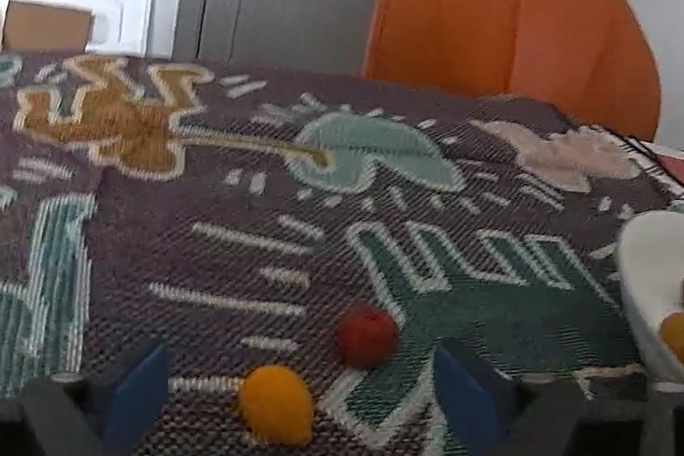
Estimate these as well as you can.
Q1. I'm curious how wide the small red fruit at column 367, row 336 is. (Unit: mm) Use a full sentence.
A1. The small red fruit at column 367, row 336 measures 24 millimeters across.

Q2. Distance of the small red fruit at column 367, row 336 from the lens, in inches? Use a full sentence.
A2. Looking through the camera, the small red fruit at column 367, row 336 is about 8.7 inches away.

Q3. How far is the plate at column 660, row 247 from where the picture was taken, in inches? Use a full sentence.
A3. From the lens, the plate at column 660, row 247 is about 11.8 inches away.

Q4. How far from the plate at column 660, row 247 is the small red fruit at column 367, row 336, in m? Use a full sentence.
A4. The small red fruit at column 367, row 336 and the plate at column 660, row 247 are 0.197 meters apart.

